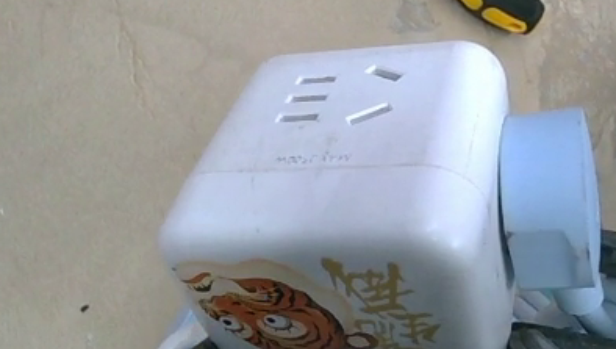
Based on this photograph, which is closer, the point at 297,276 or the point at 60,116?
the point at 297,276

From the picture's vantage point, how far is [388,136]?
114mm

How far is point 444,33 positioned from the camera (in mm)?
382

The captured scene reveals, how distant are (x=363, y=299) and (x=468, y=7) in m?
0.306

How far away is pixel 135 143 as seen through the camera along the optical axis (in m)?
0.299

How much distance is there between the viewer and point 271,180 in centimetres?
11.3

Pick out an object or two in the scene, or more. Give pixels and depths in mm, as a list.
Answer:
- white cube socket [340,208]: 104 mm

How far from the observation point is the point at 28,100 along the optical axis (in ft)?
0.938

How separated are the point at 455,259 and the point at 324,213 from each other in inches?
0.84

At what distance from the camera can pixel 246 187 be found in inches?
4.49

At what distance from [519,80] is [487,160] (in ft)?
1.012

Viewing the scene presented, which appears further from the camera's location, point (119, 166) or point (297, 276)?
point (119, 166)

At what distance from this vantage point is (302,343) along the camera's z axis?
0.123 meters

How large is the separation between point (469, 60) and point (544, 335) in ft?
0.202

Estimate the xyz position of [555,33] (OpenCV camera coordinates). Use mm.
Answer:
(160, -91, 421)

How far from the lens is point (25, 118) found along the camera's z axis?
0.932 feet

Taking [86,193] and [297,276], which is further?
[86,193]

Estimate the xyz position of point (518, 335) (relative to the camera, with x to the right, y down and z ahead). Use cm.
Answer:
(4.4, 3.4, 13.4)
